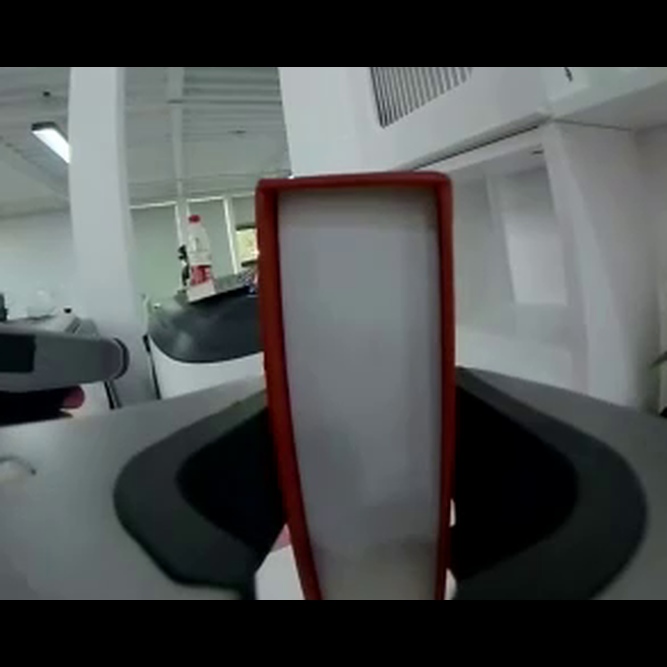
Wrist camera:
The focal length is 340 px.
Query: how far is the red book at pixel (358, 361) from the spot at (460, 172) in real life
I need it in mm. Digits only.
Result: 373
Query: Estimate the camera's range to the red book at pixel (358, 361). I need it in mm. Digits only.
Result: 73
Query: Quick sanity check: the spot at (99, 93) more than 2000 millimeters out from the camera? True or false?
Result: False
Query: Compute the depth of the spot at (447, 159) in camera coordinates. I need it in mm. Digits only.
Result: 324
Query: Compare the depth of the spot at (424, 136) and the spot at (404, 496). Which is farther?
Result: spot at (424, 136)
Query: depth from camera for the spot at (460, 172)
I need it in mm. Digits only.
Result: 358
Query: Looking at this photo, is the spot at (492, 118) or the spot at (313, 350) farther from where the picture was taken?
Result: spot at (492, 118)
